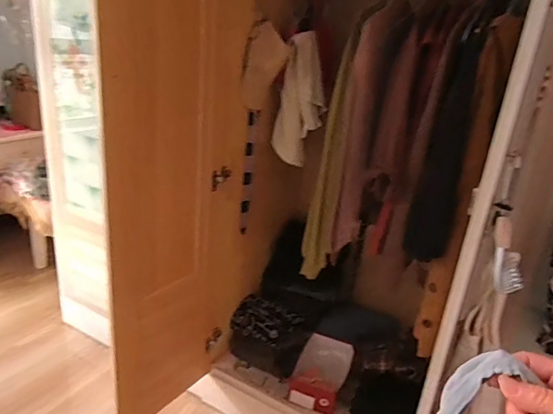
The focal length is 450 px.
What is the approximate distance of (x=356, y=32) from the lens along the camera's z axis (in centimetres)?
111.3

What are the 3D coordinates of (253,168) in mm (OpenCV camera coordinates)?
(-77, -127, 1462)

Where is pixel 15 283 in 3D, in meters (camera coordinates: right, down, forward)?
(-1.219, 0.359, 2.107)

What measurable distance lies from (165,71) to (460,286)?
79.9cm

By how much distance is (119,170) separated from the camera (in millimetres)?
1026

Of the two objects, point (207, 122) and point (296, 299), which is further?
point (296, 299)

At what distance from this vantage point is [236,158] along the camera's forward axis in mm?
1386

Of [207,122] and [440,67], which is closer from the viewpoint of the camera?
[440,67]

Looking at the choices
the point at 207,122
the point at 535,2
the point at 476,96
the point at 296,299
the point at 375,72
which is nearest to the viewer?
the point at 535,2

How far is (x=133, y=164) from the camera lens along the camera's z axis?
1.054 meters

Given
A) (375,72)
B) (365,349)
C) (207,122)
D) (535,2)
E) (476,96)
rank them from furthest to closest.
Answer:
1. (365,349)
2. (207,122)
3. (375,72)
4. (476,96)
5. (535,2)

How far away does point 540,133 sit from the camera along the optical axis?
0.839 meters

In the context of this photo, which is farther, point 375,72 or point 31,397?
point 31,397

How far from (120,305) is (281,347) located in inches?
24.34

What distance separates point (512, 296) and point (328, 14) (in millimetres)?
929

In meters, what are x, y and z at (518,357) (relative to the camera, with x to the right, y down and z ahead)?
(0.188, 0.117, 0.342)

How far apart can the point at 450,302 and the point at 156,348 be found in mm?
870

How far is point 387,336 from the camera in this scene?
5.588 feet

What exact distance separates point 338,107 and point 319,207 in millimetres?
288

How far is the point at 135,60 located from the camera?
3.223ft

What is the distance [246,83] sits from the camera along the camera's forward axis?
1305 mm

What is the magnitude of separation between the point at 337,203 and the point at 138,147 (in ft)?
1.778

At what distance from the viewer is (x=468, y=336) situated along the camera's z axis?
0.728 metres
